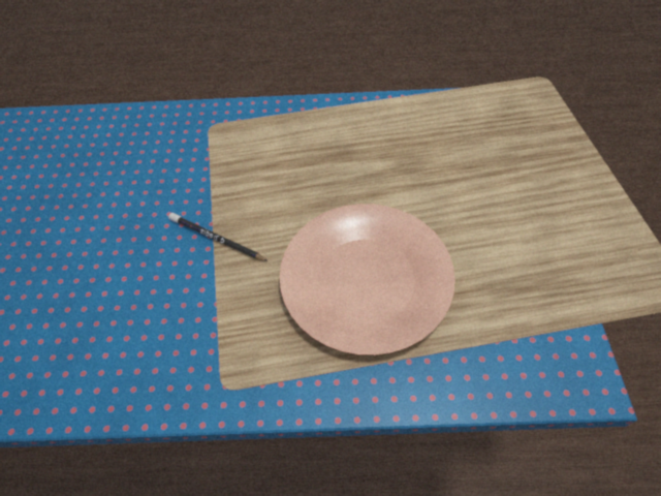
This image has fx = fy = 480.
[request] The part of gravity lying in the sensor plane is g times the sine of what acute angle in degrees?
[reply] about 34°
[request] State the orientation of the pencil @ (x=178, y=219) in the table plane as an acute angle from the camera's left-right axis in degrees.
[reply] about 29°
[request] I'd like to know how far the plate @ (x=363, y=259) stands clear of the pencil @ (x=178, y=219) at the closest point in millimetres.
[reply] about 27 mm
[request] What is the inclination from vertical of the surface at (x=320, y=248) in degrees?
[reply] about 68°
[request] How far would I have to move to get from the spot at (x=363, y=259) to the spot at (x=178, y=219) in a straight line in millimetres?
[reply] about 242 mm
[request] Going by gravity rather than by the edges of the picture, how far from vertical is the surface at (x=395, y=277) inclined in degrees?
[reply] about 90°
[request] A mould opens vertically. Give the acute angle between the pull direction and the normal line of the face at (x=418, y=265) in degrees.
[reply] about 22°
